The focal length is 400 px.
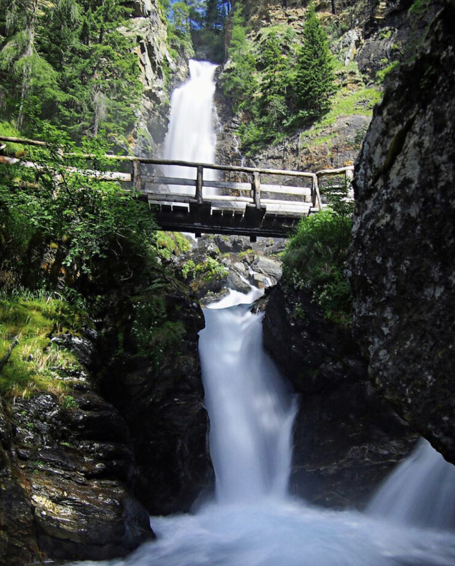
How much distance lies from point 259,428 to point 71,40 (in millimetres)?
19118

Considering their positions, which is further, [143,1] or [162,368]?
[143,1]

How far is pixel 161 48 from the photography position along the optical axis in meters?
31.9

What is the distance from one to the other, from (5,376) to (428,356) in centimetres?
562

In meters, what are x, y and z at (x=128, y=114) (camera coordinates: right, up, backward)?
(-5.22, 8.91, -21.59)

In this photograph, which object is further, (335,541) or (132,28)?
(132,28)

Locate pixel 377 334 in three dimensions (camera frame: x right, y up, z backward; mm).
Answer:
(2036, -707, -5433)

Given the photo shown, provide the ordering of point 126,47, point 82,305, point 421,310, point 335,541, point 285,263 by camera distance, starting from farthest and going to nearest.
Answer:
point 126,47 → point 285,263 → point 82,305 → point 335,541 → point 421,310

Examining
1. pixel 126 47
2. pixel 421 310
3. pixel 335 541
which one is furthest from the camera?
pixel 126 47

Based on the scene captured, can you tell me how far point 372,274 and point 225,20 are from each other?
52566mm

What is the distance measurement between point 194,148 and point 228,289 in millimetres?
16461

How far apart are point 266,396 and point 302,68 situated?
76.8 ft

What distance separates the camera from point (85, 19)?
19663 mm

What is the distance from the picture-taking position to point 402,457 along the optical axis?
7455 millimetres

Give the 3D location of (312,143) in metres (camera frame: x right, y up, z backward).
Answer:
(5.02, 8.22, -23.98)

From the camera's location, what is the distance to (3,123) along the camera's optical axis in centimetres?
1542

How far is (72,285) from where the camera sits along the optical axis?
25.8 ft

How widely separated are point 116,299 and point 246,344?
4662 mm

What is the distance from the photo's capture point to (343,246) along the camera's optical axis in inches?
335

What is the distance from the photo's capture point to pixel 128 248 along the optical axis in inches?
330

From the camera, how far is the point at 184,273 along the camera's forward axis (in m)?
19.0

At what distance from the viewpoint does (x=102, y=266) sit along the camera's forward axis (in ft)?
27.0

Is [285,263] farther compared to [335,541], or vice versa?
[285,263]
